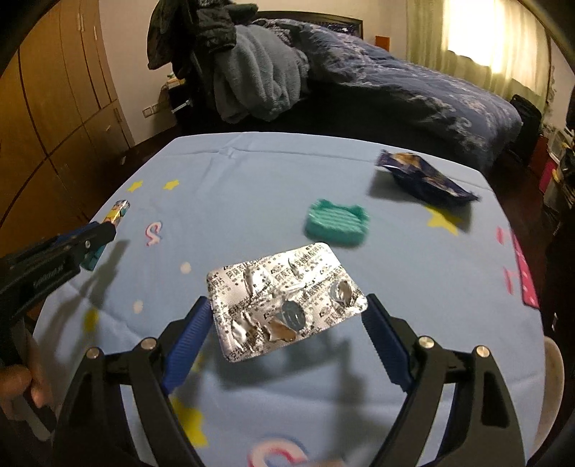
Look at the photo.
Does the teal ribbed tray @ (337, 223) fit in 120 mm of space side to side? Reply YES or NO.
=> YES
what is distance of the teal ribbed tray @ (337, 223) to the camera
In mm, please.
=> The teal ribbed tray @ (337, 223) sits about 182 mm away.
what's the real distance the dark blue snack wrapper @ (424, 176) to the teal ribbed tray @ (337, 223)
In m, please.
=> It's about 0.120 m.
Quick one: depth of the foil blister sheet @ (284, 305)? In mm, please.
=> Somewhere near 112 mm.
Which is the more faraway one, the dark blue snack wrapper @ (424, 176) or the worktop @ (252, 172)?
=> I'd go with the worktop.
